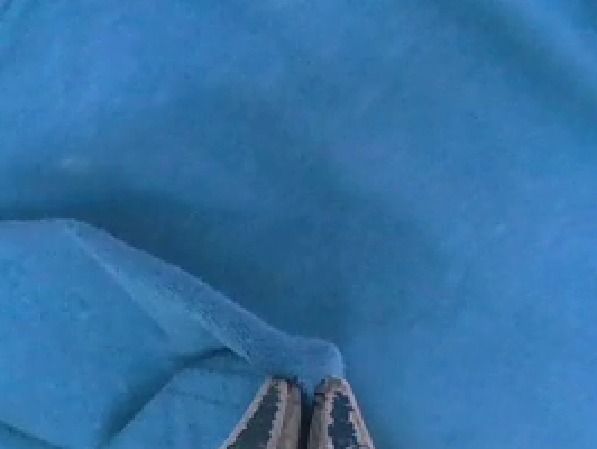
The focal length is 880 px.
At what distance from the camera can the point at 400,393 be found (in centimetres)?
31.1

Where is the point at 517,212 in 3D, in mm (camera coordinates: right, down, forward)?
(75, -4, 299)

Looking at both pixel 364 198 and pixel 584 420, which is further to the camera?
pixel 584 420

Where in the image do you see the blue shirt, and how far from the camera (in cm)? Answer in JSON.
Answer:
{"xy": [488, 129], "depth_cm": 28.7}

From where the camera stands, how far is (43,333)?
0.858 feet

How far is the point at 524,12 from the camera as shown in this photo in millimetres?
275

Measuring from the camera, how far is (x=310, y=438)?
0.369ft

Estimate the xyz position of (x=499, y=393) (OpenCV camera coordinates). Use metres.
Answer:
(0.075, 0.064, 0.322)

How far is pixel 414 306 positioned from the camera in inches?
11.84

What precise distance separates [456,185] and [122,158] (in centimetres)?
10.8

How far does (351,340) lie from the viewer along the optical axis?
0.30 metres

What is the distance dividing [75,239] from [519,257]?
0.15 m

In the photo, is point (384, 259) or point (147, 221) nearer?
point (147, 221)

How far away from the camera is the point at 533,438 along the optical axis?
33.3cm

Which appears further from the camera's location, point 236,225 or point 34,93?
point 236,225

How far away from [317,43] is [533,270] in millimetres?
113

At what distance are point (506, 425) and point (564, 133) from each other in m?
0.11

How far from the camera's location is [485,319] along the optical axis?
310 millimetres
